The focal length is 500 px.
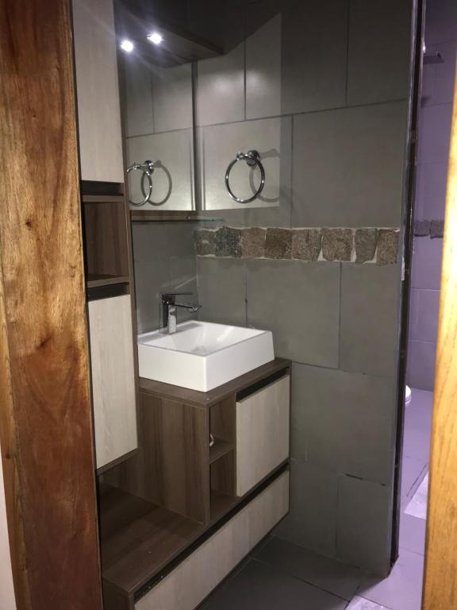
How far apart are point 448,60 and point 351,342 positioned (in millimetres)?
2439

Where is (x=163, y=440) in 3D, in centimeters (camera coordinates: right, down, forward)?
(-24, 51, 186)

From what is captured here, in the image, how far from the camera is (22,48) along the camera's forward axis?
2.91 ft

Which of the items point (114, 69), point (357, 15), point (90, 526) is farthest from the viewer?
point (357, 15)

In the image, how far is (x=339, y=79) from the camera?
196cm

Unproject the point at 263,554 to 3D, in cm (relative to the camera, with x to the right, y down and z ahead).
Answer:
(16, 116, 232)

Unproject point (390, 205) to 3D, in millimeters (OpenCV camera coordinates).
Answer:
(625, -384, 1920)

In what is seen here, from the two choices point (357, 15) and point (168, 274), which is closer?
point (357, 15)

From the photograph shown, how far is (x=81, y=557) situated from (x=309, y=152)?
168cm

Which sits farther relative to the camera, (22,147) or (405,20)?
(405,20)

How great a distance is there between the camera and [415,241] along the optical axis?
12.3 ft

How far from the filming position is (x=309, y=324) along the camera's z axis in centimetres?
218

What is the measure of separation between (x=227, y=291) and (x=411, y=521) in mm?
1467

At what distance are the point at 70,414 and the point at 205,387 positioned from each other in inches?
32.7

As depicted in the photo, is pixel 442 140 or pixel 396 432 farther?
pixel 442 140

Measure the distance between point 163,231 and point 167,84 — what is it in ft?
2.12

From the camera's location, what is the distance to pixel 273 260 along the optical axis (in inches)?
88.1

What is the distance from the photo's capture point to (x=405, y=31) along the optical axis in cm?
179

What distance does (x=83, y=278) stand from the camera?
3.42 feet

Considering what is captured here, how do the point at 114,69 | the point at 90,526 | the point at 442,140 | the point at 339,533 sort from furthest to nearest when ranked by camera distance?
the point at 442,140 > the point at 339,533 > the point at 114,69 > the point at 90,526

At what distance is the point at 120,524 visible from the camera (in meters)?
1.81

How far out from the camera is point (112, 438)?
1658 millimetres

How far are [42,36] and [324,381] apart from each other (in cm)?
169
